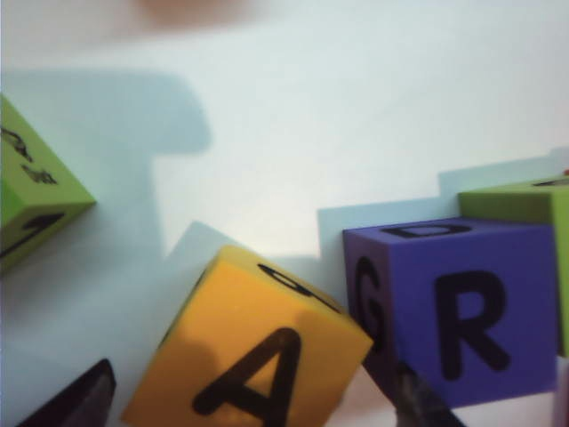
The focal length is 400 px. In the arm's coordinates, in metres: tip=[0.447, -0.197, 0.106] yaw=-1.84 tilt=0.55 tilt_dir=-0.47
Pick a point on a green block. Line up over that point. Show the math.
Green block: at (42, 196)
Spot straight below the gripper: (251, 360)
Error right in the image ≈ -0.057 m
Error up in the image ≈ 0.041 m
Image right, in the arm's axes = (cos(yaw), sin(yaw)) = (cos(-1.84), sin(-1.84)) = (-0.266, -0.964)
Image up, in the arm's axes = (-sin(yaw), cos(yaw)) = (0.964, -0.266)
Move = error right × image right + error up × image up = -0.057 × (-0.266, -0.964) + 0.041 × (0.964, -0.266) = (0.055, 0.044) m
Goal = tip + move = (0.447, -0.197) + (0.055, 0.044) = (0.502, -0.153) m
Distance to move = √(0.055² + 0.044²) = 0.070 m
Lined up to begin with (within 0.02 m)? 0.070 ≥ 0.02, so no
